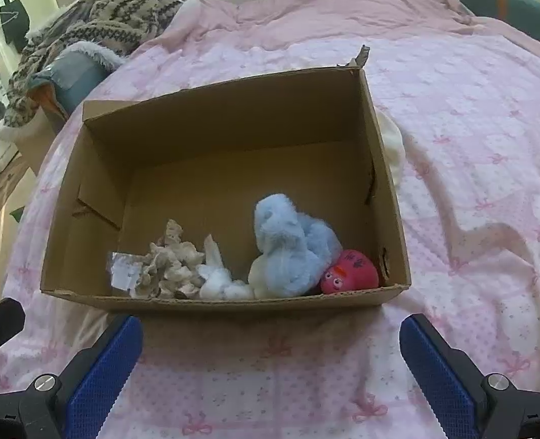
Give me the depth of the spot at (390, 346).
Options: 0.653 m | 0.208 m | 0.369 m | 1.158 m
0.208 m
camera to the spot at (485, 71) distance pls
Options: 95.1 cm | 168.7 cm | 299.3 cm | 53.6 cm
53.6 cm
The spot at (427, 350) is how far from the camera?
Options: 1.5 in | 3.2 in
3.2 in
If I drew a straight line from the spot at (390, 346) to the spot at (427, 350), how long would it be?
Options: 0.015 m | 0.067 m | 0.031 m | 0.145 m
0.145 m
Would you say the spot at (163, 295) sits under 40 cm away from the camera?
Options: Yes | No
Yes
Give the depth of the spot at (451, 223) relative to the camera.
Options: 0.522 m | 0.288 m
0.288 m
